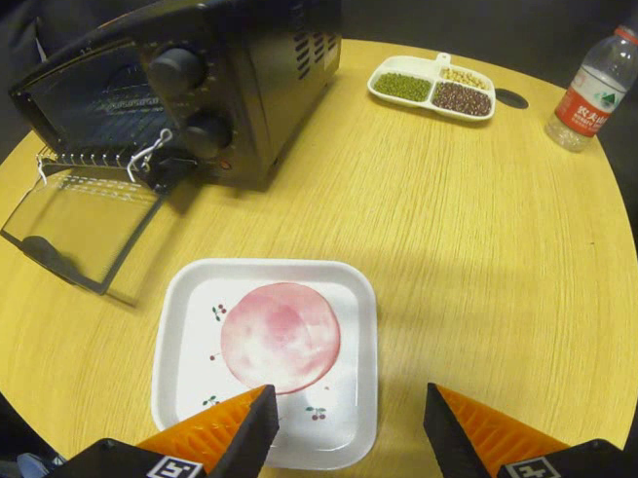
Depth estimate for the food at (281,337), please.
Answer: Roughly 19.0 centimetres.
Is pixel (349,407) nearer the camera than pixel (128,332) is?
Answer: Yep.
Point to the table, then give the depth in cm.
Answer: (487,239), 22.5 centimetres
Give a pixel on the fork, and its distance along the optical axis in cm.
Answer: I don't see the fork anywhere in the frame.
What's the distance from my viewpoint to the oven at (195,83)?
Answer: Around 16.9 centimetres.
